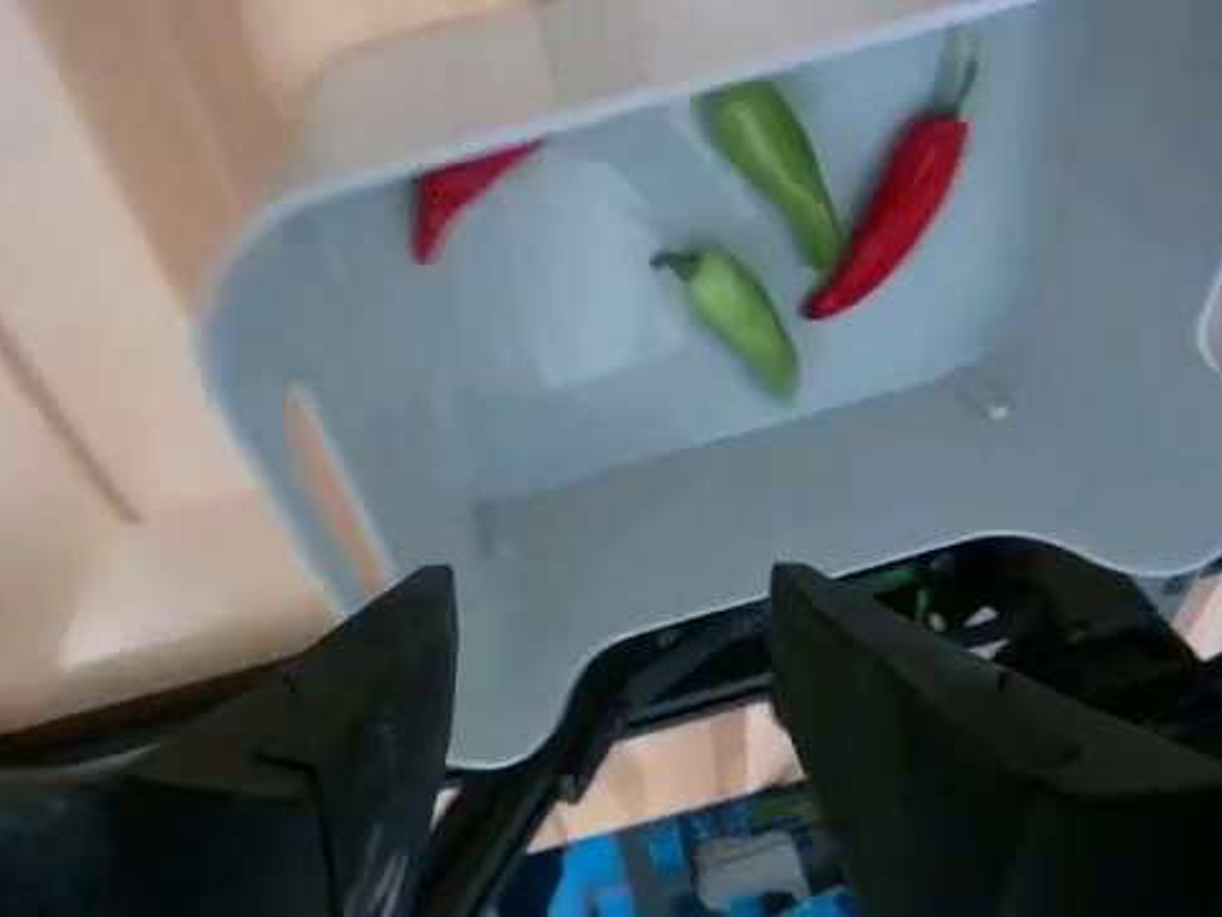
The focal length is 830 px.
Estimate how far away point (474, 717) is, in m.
0.188
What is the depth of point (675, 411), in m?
0.231
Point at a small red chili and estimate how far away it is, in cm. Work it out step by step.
Position in the image: (920, 177)
Opposite edges: (880, 183), (936, 214)
Apparent size = sqrt((936 - 880)**2 + (214 - 183)**2) = 64 px
Physical size ~ 1.5 cm
Distance = focal length * physical size / apparent size = 830 * 1.5 / 64 = 19.5 cm
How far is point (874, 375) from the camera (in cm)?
23.6
